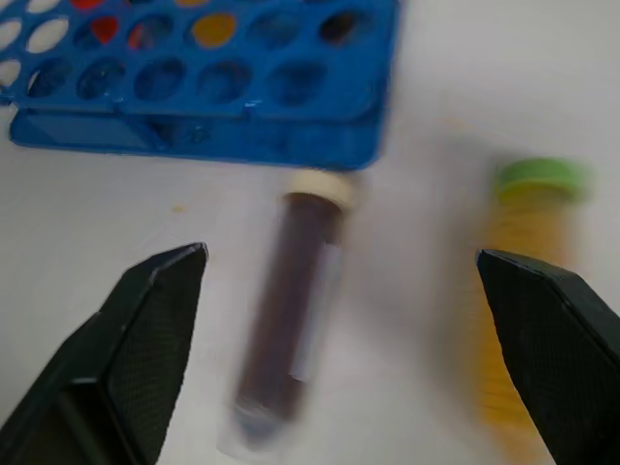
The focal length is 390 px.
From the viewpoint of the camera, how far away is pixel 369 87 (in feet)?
0.578

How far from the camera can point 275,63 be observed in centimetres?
19.2

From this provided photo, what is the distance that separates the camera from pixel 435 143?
20.4cm

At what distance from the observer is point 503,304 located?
0.284 ft

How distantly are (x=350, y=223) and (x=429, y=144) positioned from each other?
60 millimetres

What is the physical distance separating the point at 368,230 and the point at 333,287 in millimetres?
34

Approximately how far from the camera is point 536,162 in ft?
0.529

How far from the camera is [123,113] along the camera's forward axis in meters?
0.202

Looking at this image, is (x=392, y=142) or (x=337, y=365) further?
(x=392, y=142)

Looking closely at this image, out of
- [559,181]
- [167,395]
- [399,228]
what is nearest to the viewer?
[167,395]

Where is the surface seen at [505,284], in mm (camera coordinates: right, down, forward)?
(43, 11, 86)

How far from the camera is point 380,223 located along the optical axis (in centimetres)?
19.5

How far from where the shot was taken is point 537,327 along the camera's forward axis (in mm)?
74

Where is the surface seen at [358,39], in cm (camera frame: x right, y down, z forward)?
(2.4, -9.4, 18.8)

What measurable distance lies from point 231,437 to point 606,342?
0.510ft

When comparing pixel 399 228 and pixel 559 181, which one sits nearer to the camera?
pixel 559 181

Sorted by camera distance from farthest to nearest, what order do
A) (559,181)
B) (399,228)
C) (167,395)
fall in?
(399,228), (559,181), (167,395)

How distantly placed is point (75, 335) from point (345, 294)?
0.450 ft

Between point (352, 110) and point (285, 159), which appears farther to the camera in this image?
point (285, 159)

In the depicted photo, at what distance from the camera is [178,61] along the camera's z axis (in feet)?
0.673

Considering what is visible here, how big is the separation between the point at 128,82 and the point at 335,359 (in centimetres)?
17.6

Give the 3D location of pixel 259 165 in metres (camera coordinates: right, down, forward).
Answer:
(-0.029, -0.039, 0.222)

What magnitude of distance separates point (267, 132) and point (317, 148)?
28 mm
